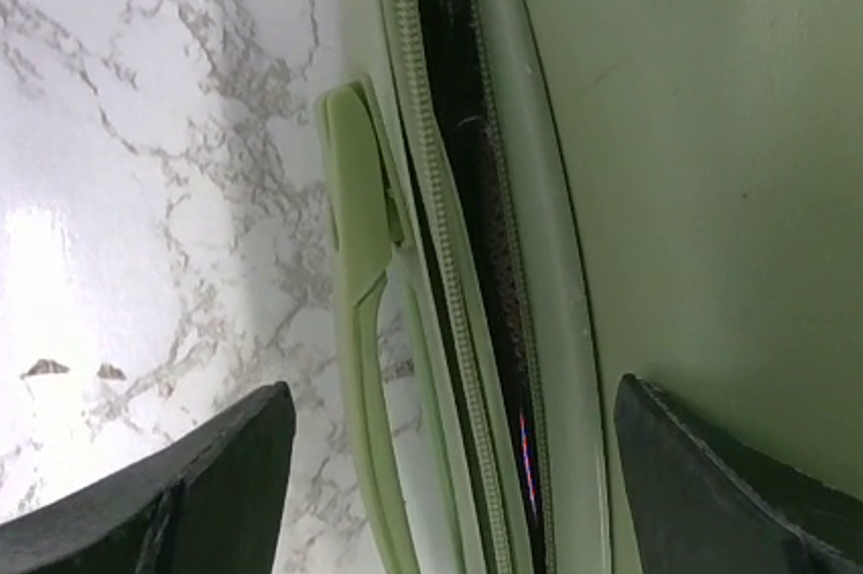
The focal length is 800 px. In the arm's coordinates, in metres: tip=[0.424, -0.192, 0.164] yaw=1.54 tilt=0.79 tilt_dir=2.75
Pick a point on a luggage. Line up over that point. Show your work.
Luggage: pixel (713, 138)
Where the gripper would land: (328, 296)
Error right in the image: about 0.035 m
Error up in the image: about 0.048 m
Image right, in the arm's axes = (cos(yaw), sin(yaw)) = (cos(1.54), sin(1.54)) = (0.031, 1.000)
Image up, in the arm's axes = (-sin(yaw), cos(yaw)) = (-1.000, 0.031)
Move = error right * image right + error up * image up = 0.035 * (0.031, 1.000) + 0.048 * (-1.000, 0.031) = (-0.047, 0.036) m
Target = tip + move = (0.424, -0.192) + (-0.047, 0.036) = (0.377, -0.156) m
Length of the move = sqrt((-0.047)^2 + 0.036^2) = 0.059 m
Lined up before the move (within 0.02 m)? 0.059 >= 0.02, so no
